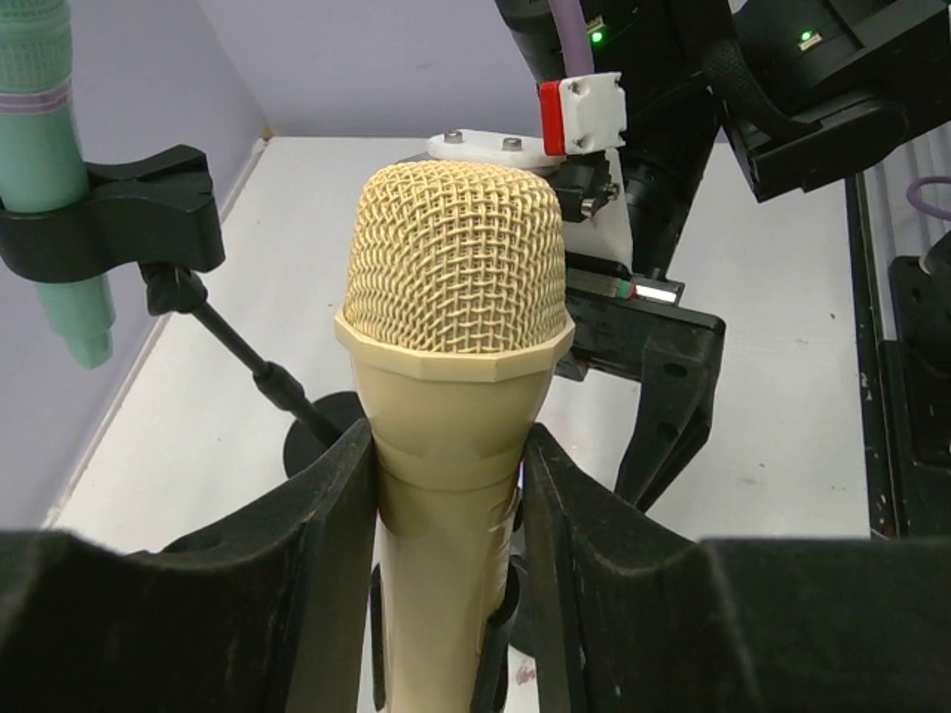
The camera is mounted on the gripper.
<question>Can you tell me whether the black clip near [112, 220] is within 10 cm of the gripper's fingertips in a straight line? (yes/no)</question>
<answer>no</answer>
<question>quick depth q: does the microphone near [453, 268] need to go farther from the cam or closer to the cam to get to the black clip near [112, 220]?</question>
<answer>farther</answer>
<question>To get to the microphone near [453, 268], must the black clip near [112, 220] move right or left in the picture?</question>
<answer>right</answer>
